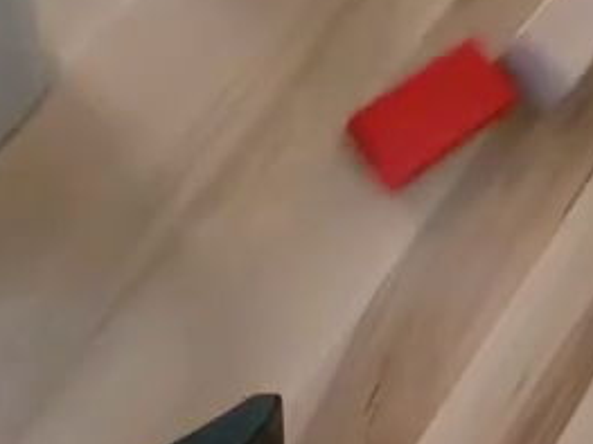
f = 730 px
Q1. To separate the wood block near <562, 39> from the red block near <427, 116> by inserting the gripper between them, on which side of the red block near <427, 116> does it enter in the image, left or right?
A1. right

Q2. Which thirds line would the red block near <427, 116> have to cross the centre of the frame to reach: left or right?
A2. left

